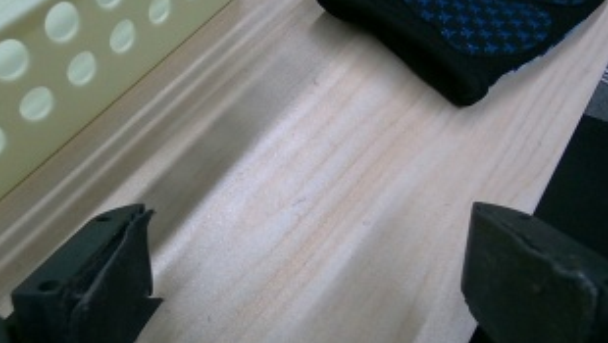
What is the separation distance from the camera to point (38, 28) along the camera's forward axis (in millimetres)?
90

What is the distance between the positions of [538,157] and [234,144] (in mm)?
99

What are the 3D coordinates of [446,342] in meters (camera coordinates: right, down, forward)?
(0.037, 0.044, 0.110)

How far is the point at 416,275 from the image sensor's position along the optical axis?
0.388 ft

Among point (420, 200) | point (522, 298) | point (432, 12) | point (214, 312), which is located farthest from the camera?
point (432, 12)

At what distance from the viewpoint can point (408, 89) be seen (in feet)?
0.50

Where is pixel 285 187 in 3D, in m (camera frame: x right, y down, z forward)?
(-0.006, 0.005, 0.126)

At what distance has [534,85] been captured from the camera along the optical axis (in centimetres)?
16.0

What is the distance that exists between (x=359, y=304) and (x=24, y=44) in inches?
3.96

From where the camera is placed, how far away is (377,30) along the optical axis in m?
0.16

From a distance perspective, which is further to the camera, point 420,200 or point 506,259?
point 420,200

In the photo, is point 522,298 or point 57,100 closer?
point 522,298

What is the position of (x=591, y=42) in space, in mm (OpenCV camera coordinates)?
(111, -50, 175)

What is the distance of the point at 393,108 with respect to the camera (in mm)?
146

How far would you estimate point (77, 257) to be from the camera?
67 millimetres

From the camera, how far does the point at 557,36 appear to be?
0.526 ft

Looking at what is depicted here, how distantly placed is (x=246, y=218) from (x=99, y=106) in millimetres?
56

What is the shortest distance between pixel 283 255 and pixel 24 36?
0.261 feet

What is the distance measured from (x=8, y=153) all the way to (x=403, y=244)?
0.11 metres

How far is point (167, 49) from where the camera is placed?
0.14 m

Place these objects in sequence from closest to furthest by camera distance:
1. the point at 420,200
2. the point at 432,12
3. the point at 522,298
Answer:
the point at 522,298 < the point at 420,200 < the point at 432,12

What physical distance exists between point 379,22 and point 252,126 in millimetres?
58
